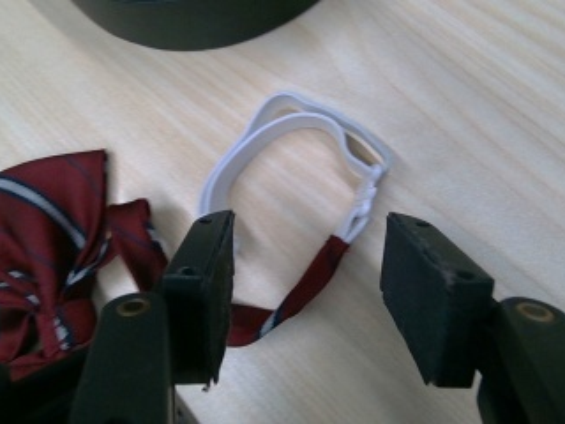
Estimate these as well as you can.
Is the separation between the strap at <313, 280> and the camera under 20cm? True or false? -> true
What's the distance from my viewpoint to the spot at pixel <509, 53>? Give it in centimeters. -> 13.8cm
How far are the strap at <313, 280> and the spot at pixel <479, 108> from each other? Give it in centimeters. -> 8.4cm
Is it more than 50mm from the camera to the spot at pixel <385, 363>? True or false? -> true
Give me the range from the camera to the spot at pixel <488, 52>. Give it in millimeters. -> 139mm
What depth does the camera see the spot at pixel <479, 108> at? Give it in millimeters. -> 136mm
